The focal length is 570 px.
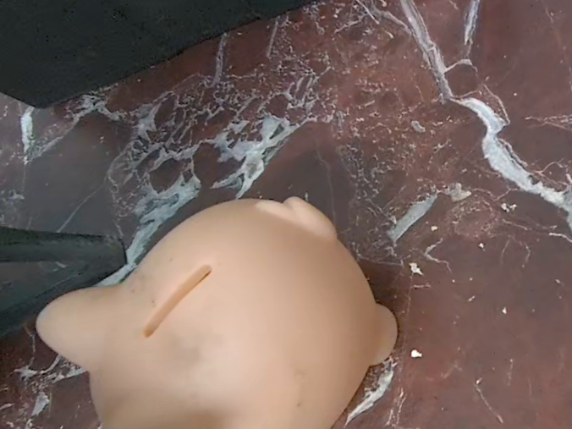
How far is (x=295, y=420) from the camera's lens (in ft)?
0.766

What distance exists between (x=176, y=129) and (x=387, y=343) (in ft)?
0.719

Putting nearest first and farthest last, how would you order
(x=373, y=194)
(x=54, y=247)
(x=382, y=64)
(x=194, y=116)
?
(x=54, y=247) < (x=373, y=194) < (x=382, y=64) < (x=194, y=116)

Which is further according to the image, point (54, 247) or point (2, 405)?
point (2, 405)

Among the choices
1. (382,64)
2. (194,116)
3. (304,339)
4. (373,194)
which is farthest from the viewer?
(194,116)

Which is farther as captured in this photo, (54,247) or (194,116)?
(194,116)

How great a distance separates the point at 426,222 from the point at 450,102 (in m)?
0.065

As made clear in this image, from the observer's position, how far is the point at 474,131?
0.962 ft

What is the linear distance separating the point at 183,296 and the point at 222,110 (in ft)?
0.638

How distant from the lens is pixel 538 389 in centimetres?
23.8

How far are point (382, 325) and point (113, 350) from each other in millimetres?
107

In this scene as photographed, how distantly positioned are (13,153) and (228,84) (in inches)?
7.64

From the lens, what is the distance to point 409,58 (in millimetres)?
331

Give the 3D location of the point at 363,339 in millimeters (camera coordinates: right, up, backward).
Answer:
(34, -50, -246)

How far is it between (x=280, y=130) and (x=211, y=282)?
6.29 inches

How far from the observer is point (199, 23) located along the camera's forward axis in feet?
1.343

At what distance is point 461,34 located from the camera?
0.315 metres

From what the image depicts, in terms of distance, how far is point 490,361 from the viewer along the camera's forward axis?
255 mm

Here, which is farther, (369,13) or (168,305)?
(369,13)

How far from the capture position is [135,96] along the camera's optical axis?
0.458 m

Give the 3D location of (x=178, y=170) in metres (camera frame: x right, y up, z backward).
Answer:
(-0.063, 0.027, -0.411)

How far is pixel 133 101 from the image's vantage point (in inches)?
18.05

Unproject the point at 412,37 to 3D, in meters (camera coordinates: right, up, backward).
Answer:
(0.075, 0.099, -0.335)
